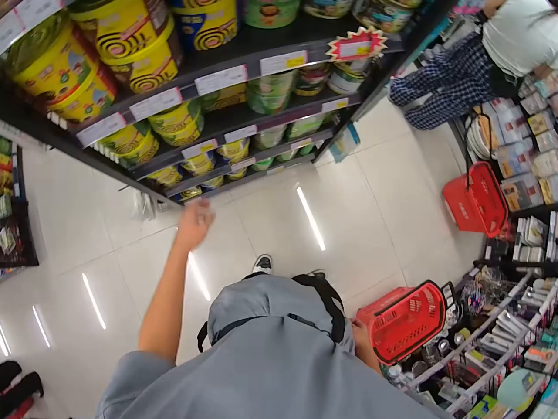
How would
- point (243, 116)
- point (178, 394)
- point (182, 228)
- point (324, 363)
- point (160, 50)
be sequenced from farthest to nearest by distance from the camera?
point (243, 116) > point (182, 228) > point (160, 50) > point (324, 363) > point (178, 394)

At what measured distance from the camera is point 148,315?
39.1 cm

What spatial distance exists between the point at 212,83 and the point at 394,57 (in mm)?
478

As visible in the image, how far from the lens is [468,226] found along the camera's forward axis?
1393 mm

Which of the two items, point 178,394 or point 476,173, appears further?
point 476,173

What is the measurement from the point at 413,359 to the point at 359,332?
1110 mm

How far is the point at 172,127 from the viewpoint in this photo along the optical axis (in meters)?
0.57

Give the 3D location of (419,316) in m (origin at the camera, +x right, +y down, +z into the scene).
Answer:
(0.840, 0.640, 1.350)

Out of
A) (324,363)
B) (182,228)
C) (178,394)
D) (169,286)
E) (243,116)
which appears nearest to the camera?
(178,394)

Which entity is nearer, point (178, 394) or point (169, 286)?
point (178, 394)

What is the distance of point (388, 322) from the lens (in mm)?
1474

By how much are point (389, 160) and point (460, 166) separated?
0.63 meters

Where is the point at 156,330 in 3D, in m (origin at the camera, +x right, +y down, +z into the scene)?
(-0.201, 0.204, 0.379)

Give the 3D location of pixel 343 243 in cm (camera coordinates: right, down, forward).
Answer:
(43.7, 23.2, 176.0)

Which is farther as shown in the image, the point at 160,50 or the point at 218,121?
the point at 218,121

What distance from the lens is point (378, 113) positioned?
5.092ft

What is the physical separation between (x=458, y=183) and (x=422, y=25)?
1.21m

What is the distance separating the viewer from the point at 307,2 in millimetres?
433

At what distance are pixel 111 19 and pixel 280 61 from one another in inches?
12.47

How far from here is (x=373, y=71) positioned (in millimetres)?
670

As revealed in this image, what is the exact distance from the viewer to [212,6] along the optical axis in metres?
0.33

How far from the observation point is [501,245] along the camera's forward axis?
143.2 cm

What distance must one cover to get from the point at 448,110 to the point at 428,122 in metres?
0.22
